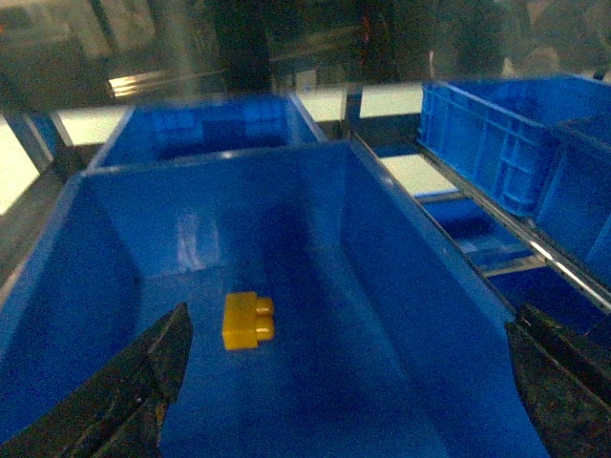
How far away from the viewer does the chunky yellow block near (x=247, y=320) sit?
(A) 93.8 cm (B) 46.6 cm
(B)
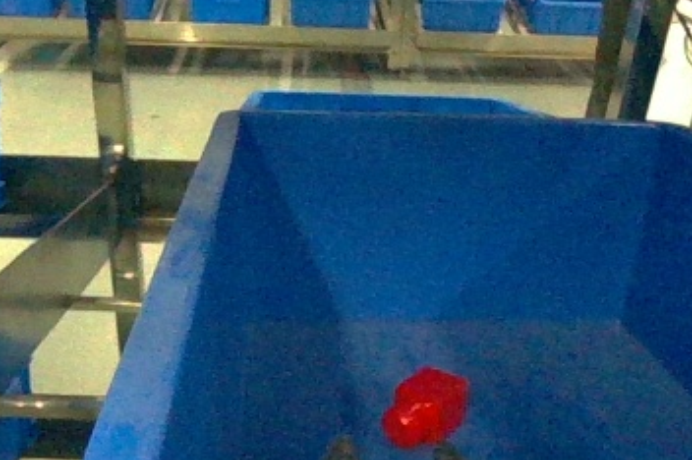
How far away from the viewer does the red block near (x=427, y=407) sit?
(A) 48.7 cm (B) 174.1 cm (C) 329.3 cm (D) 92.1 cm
(A)
